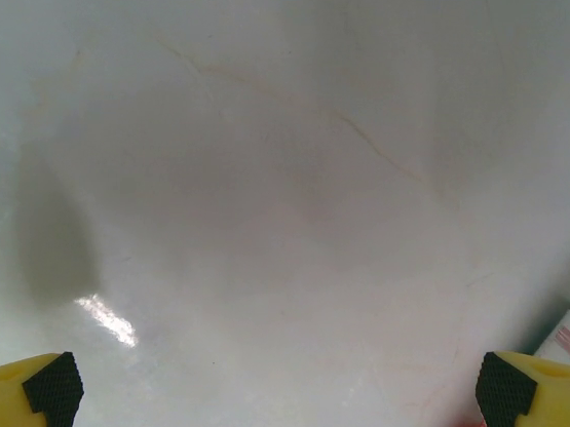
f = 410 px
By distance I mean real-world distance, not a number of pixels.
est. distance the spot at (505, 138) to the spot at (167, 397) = 13.5cm.
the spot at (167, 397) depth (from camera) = 12.7cm.
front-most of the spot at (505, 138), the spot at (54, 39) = The spot at (54, 39).
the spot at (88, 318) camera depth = 10.7cm.
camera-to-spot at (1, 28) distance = 7.7cm.
